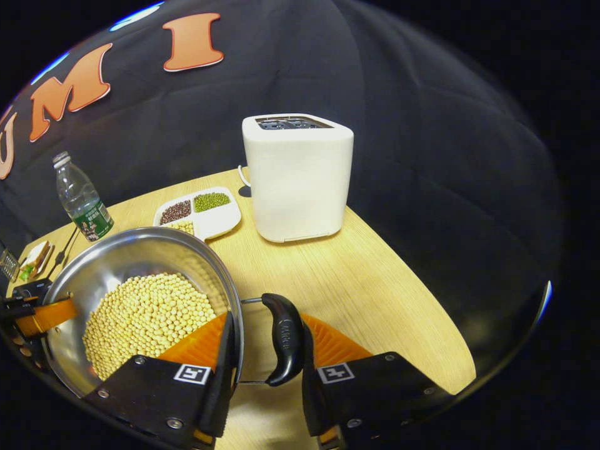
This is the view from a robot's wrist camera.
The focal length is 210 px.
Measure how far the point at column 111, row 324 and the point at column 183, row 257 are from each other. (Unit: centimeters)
Around 13 cm.
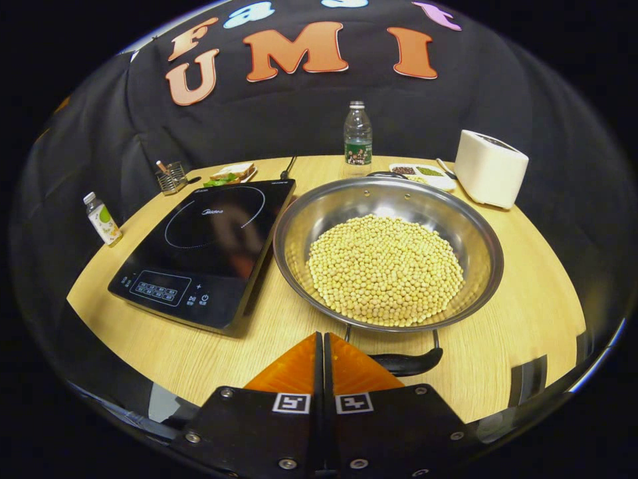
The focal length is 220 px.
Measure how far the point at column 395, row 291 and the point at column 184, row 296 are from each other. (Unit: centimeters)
Around 21 cm.
